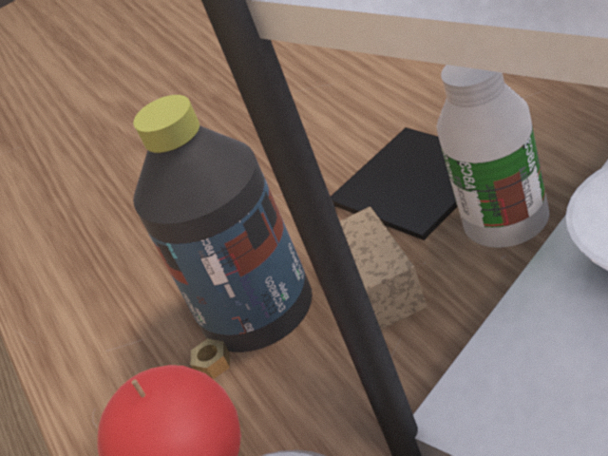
Query: For the spot at pixel [136, 227] and the box at [383, 269], whose distance to the camera is larger?
Options: the box at [383, 269] | the spot at pixel [136, 227]
Result: the spot at pixel [136, 227]
Query: For the nut at [209, 352] and the spot at pixel [191, 10], whose distance to the camera is larger?
Options: the nut at [209, 352] | the spot at pixel [191, 10]
Result: the spot at pixel [191, 10]
Query: For the spot at pixel [301, 236] and the spot at pixel [525, 140], whose distance to the camera is larger?
Options: the spot at pixel [525, 140] | the spot at pixel [301, 236]
Result: the spot at pixel [525, 140]
Query: camera to the bottle at [491, 158] distance pls
Options: 0.939m | 1.780m | 0.261m | 0.495m
Result: 0.495m
